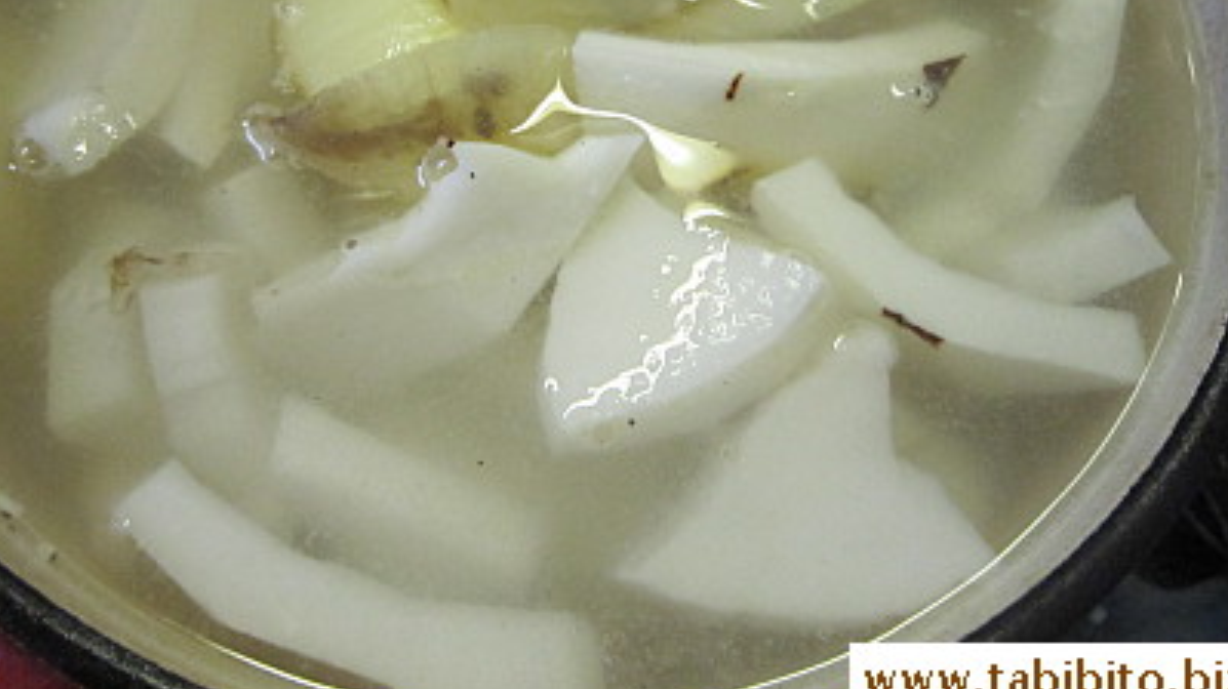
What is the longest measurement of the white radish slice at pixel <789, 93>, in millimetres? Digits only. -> 60
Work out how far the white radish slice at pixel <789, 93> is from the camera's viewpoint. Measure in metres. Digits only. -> 0.389
